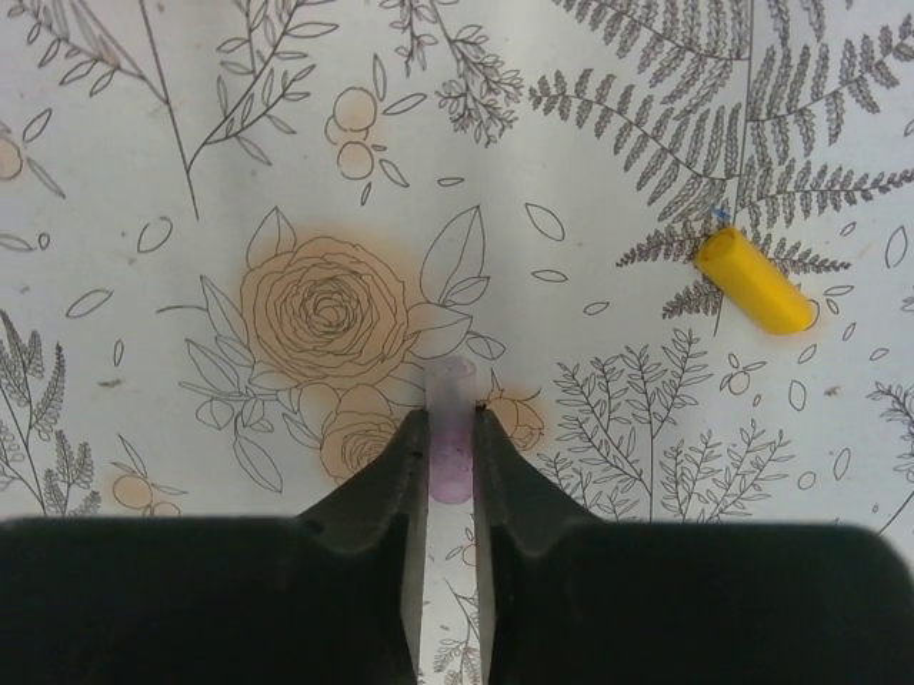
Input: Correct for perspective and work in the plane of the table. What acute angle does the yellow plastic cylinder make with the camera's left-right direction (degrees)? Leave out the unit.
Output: 40
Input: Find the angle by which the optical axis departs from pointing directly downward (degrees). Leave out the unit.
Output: 23
